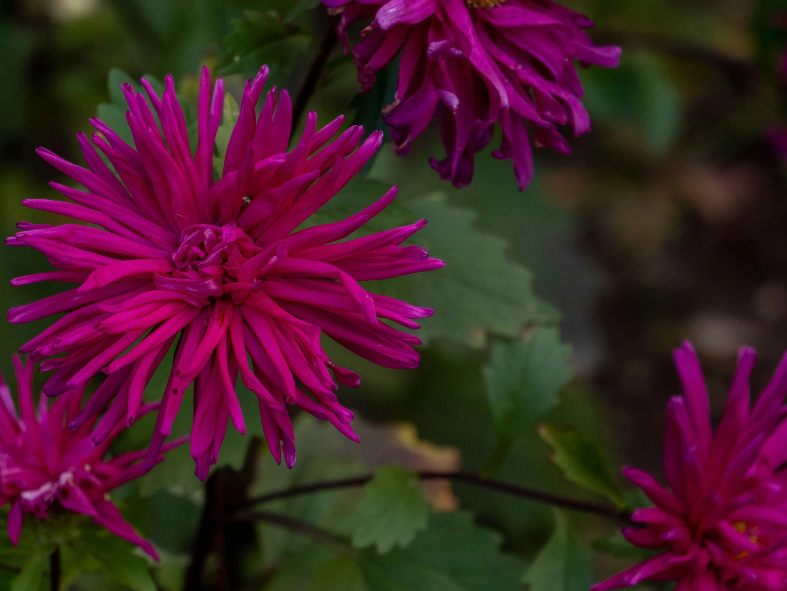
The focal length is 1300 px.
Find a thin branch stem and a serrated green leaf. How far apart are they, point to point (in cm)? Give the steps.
Thin branch stem: at (456, 479), depth ~ 29.3 cm
Serrated green leaf: at (465, 274), depth ~ 29.8 cm
Gap in the image plane ~ 4.6 cm
Depth gap = 29.8 - 29.3 = 0.5 cm
Total distance = sqrt(gap in the image plane**2 + depth gap**2) = sqrt(4.6**2 + 0.5**2) = 4.6 cm
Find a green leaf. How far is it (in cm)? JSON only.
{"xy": [561, 586], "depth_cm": 27.8}
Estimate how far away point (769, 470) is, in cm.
25.9
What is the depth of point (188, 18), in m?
0.403
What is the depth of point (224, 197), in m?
0.232
